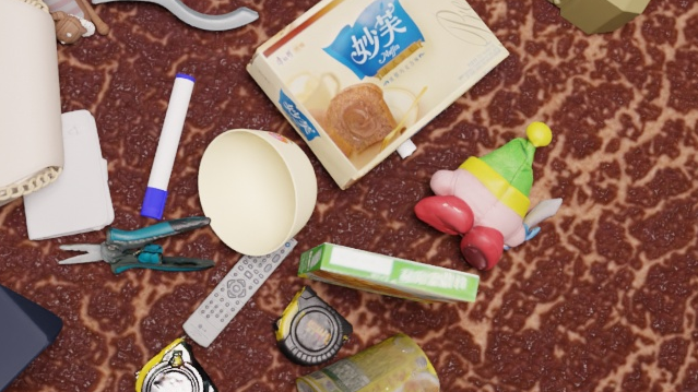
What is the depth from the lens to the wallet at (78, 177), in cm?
95.5
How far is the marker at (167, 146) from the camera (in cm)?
97.0
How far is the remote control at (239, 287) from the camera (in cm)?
96.2
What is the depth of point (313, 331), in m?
0.933
